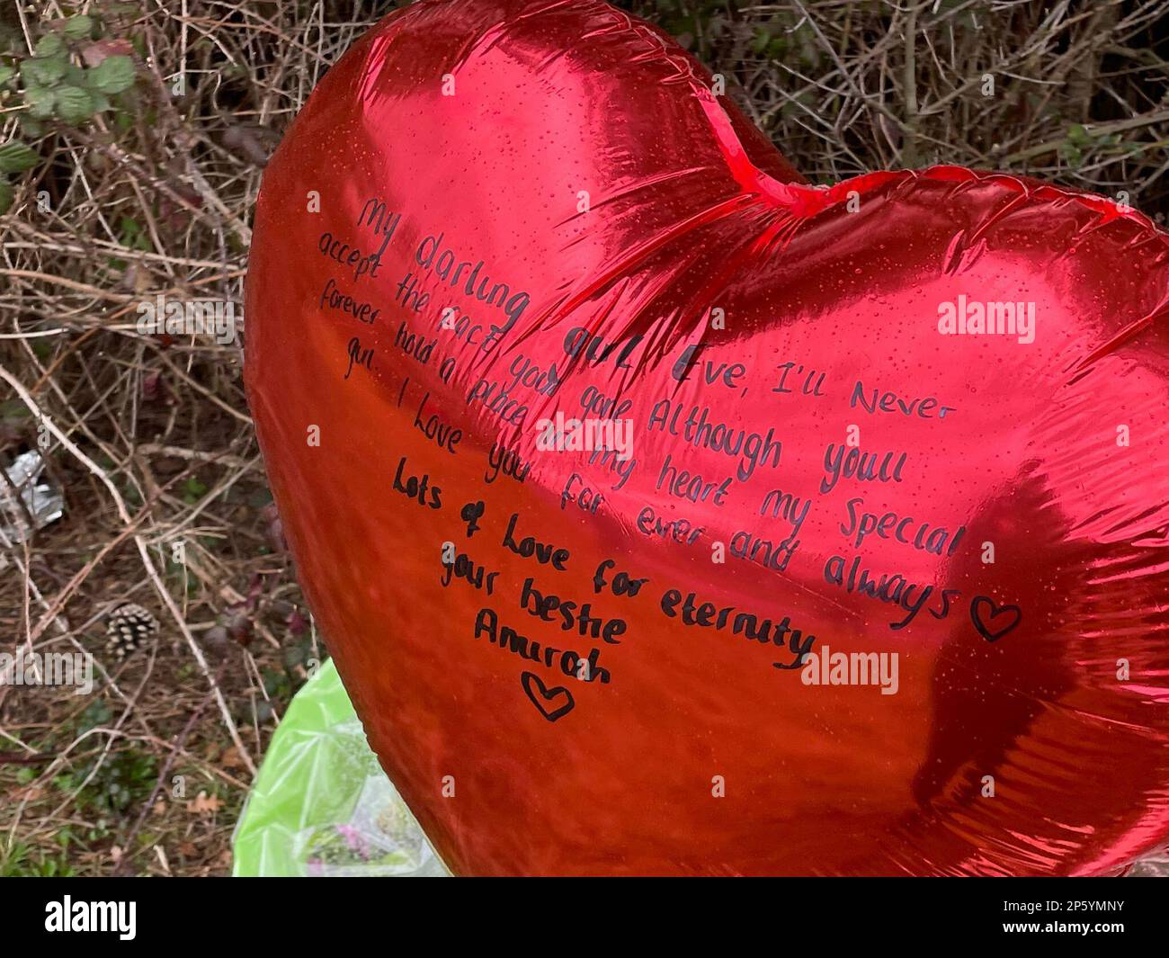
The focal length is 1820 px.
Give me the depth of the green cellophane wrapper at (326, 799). 1.35 m.
